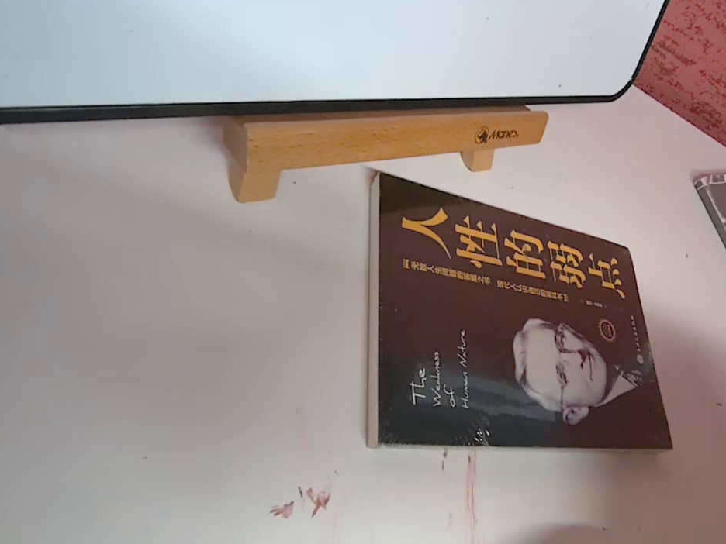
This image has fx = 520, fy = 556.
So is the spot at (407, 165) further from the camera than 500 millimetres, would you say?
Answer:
No
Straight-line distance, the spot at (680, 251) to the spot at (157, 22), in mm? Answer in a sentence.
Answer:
The Euclidean distance from the spot at (680, 251) to the spot at (157, 22) measures 415 millimetres.
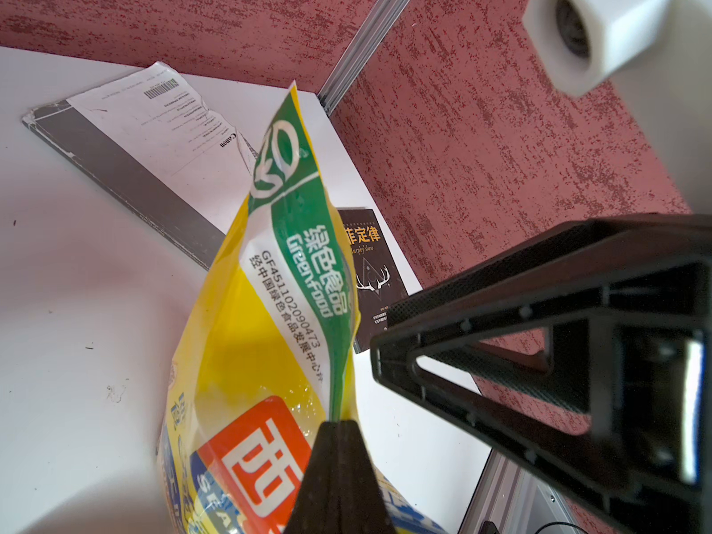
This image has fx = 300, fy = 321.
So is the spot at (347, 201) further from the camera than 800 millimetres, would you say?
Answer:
No
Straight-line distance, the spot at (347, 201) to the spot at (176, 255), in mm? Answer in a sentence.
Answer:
The Euclidean distance from the spot at (347, 201) to the spot at (176, 255) measures 304 millimetres.
